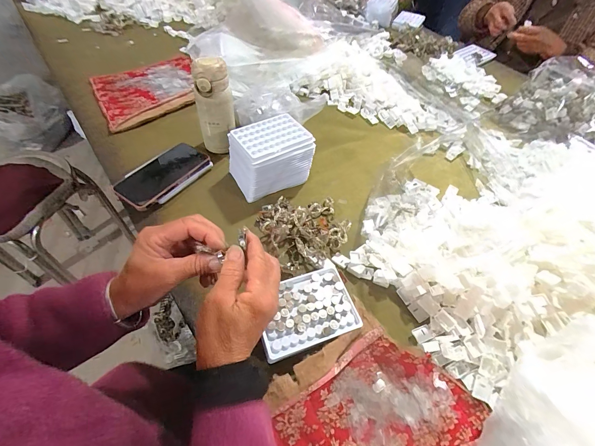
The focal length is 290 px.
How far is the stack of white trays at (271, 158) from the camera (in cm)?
54.5
